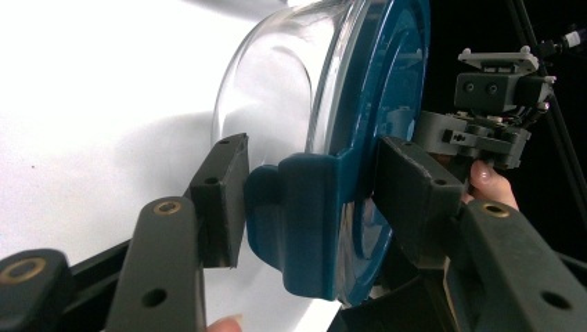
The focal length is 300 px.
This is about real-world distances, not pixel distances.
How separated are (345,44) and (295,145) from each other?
1.53 inches

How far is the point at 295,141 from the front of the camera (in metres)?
0.113

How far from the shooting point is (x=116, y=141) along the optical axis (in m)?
0.135

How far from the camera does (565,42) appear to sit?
3.060ft

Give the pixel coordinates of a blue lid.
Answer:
(380, 104)

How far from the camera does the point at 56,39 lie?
12.7 centimetres

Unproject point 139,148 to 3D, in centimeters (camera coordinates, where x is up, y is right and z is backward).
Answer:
(0.8, -7.4, -14.3)

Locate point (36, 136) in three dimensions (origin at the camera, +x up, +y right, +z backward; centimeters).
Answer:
(1.1, -9.5, -11.0)

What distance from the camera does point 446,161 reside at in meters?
0.244

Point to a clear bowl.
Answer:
(277,90)

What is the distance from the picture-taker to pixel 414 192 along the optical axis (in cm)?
8.6

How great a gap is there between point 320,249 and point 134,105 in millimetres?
116

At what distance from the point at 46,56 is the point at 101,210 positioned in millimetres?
68

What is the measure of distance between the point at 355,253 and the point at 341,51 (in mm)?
83

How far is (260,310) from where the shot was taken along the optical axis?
17.2 centimetres

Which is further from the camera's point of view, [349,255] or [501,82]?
[501,82]

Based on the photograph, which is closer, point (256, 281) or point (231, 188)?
point (231, 188)

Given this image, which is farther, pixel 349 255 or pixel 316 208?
pixel 349 255

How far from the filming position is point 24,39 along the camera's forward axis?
118 mm
